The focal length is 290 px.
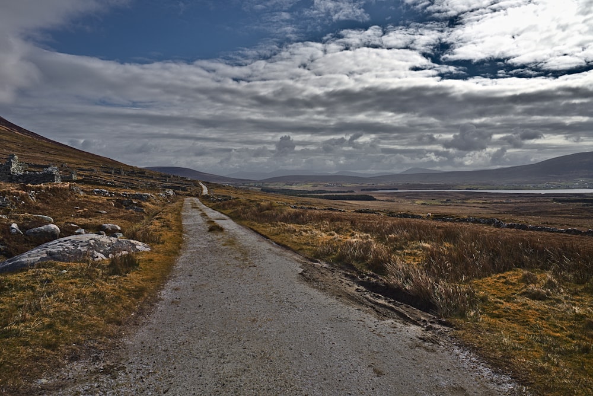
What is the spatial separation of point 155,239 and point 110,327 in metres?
12.8

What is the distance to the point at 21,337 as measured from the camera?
6.60 meters

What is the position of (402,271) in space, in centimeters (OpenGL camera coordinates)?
(445, -309, -1230)

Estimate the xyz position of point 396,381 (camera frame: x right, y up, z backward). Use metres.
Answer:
(1.97, -3.63, -5.81)

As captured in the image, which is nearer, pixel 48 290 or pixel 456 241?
pixel 48 290

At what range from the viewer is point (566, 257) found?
12.2 m

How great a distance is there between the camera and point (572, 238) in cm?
1886

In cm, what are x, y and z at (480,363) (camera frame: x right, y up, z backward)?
(406, -366, -648)

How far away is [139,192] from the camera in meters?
69.1

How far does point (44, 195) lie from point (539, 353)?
36.4 meters

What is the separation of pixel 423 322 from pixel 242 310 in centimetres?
548

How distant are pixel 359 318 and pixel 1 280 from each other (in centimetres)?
1152

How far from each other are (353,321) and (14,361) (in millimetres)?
7817

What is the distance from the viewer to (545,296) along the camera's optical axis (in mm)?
9641

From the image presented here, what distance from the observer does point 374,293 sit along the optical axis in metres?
11.3

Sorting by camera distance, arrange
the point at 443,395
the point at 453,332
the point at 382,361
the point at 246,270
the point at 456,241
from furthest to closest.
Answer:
the point at 456,241 > the point at 246,270 > the point at 453,332 > the point at 382,361 > the point at 443,395

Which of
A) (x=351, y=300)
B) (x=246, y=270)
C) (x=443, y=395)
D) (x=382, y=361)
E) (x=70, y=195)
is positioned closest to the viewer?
(x=443, y=395)

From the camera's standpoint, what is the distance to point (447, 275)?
39.2 feet

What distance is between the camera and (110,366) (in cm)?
615

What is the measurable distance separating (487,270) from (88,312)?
48.3ft

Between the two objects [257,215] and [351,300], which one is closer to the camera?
[351,300]

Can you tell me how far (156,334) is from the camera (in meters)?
7.67

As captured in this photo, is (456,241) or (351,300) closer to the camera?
(351,300)
